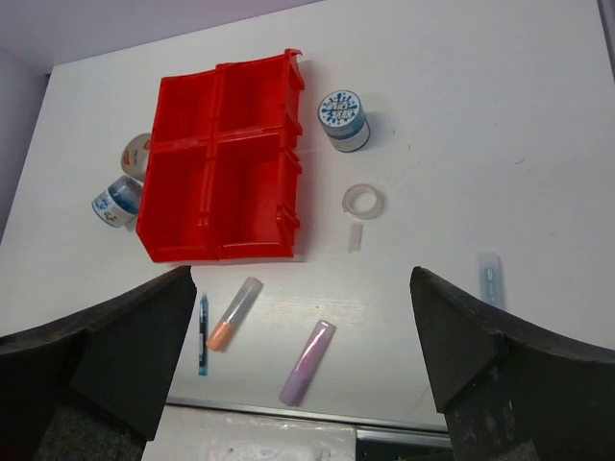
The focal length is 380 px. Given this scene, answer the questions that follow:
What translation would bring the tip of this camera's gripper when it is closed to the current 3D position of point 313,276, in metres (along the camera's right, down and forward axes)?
(0.003, 0.050, 0.395)

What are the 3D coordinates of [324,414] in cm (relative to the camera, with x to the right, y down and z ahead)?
(1.1, 24.2, 48.7)

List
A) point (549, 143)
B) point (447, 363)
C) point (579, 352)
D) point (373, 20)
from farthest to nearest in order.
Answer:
point (373, 20) > point (549, 143) > point (447, 363) > point (579, 352)

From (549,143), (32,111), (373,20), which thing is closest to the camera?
(549,143)

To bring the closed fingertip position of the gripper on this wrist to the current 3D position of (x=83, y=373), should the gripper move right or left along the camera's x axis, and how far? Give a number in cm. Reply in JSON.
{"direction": "left", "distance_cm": 4.4}

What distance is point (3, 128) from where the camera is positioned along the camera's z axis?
2.758ft

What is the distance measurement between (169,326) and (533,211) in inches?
19.03

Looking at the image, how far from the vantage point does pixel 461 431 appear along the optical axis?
3.81 inches

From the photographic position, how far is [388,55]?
612 millimetres

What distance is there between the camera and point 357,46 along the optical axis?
0.636m

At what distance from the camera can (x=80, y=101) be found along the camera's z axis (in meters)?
0.827

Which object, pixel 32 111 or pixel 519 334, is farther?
pixel 32 111

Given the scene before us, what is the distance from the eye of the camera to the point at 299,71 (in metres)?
0.606

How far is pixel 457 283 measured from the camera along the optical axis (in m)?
0.481

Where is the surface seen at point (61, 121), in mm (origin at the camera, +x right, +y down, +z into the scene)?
(-564, -236, 828)

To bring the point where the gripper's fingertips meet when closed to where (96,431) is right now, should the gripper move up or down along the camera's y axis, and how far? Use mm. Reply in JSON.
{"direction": "down", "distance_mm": 27}

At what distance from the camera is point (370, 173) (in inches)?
22.14

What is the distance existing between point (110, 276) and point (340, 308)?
1.387 ft

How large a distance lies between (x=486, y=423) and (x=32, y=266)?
34.48 inches

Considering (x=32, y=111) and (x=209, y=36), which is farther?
(x=32, y=111)

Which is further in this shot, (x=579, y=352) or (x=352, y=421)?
(x=352, y=421)

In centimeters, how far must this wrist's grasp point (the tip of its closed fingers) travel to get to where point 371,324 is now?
37.6

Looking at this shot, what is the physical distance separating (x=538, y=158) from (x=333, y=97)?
288 millimetres

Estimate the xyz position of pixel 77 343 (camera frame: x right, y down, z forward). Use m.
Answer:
(-0.050, 0.024, 0.078)

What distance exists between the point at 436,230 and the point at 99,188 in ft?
2.073

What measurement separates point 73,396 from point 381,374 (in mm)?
451

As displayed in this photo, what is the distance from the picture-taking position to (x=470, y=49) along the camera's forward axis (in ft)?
1.868
